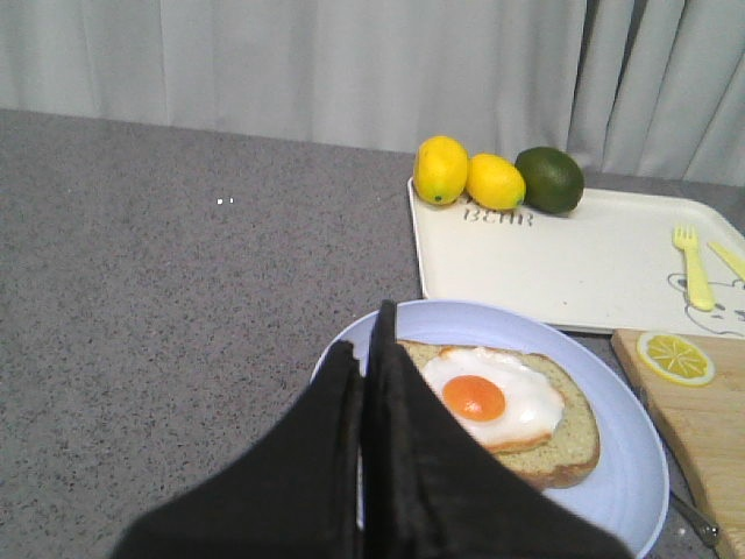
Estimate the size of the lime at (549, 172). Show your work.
True span ≈ 7.6 cm
Edge pixels: (543, 147), (560, 213)
Span in pixels = sqrt((560 - 543)^2 + (213 - 147)^2) = 68 px
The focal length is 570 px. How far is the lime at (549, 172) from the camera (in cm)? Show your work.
Depth = focal length * true span / span in pixels = 570 * 7.6 / 68 = 63.7 cm
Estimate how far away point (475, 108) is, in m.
0.738
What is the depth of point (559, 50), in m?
0.683
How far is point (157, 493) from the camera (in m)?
0.329
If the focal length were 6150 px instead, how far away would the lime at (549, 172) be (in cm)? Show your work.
Depth = focal length * true span / span in pixels = 6150 * 7.6 / 68 = 687.4 cm
